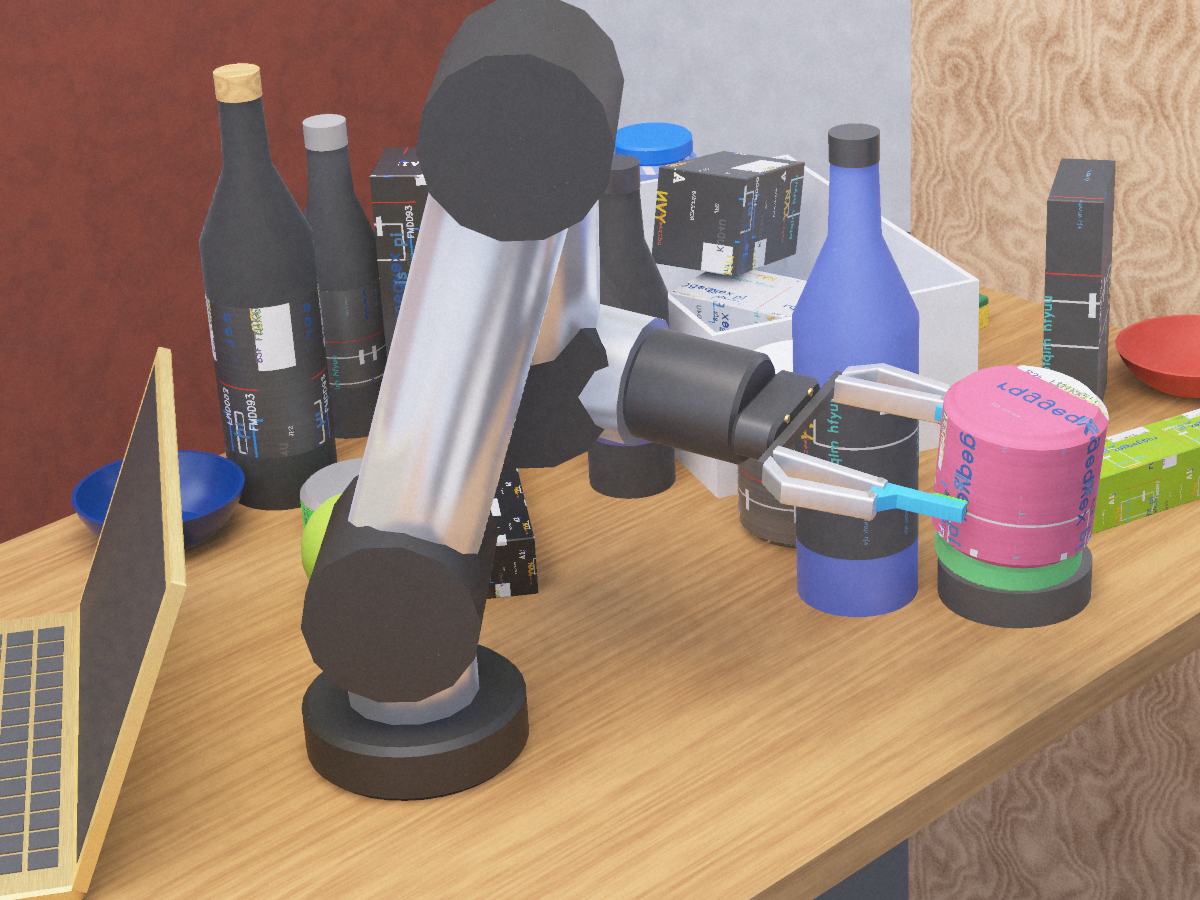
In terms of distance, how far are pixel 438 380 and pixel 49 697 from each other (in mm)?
353

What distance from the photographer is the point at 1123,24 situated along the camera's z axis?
2053 mm

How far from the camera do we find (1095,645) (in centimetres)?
150.0

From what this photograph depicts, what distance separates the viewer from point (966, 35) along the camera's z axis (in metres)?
2.180

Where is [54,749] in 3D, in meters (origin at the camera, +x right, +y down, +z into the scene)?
(-0.311, 0.171, 1.429)

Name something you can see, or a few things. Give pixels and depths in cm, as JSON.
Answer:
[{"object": "jar", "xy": [1019, 475], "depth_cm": 129.1}]

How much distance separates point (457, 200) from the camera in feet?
4.064

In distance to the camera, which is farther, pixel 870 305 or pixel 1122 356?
pixel 1122 356

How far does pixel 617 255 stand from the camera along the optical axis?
1642 mm

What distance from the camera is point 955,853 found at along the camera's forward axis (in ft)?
8.375

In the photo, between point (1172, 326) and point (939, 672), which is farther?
point (1172, 326)

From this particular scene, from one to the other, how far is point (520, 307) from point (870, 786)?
332mm

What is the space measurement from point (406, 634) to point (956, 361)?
0.543m

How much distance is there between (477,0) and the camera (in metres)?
2.322

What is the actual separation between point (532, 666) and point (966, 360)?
416mm

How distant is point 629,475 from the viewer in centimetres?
169.8

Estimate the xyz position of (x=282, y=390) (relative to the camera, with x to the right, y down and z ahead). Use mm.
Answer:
(-213, -40, 1680)

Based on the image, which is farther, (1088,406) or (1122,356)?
(1122,356)
